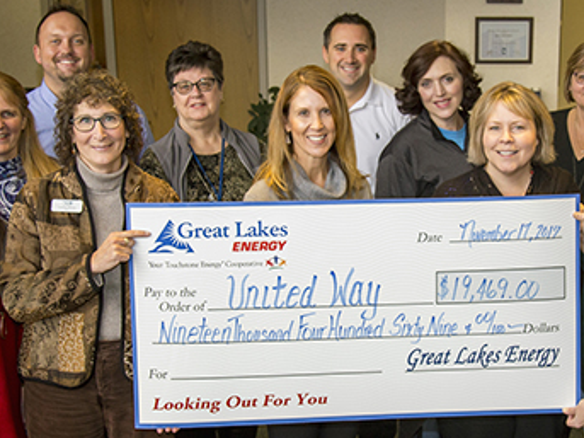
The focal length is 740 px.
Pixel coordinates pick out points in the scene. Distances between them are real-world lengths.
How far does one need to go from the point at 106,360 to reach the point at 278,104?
2.83 feet

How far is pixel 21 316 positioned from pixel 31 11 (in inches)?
149

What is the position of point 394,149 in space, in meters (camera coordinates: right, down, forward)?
(0.37, -0.25, 2.62)

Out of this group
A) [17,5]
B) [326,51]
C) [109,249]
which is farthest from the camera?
[17,5]

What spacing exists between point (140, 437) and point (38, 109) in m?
1.58

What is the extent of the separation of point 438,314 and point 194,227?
67 centimetres

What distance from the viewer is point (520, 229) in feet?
6.14

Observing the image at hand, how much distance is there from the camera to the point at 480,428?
1.94 m

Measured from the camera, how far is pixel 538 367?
190 cm

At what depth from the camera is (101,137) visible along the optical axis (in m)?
1.99

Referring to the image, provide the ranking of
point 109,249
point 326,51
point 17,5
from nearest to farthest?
point 109,249, point 326,51, point 17,5

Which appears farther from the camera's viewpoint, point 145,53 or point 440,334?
point 145,53

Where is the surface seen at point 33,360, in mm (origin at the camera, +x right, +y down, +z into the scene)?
(-678, 374, 2009)

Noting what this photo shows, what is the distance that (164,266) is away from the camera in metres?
1.93

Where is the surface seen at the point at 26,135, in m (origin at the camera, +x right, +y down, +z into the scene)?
(-0.86, -0.27, 2.51)

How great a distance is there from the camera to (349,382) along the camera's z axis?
195 cm

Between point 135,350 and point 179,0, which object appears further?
point 179,0

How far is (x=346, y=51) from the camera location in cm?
317

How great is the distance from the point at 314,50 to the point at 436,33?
34.4 inches

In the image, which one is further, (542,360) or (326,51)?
(326,51)

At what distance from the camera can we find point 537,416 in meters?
1.92

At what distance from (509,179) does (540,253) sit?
0.79 feet

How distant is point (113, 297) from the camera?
79.7 inches
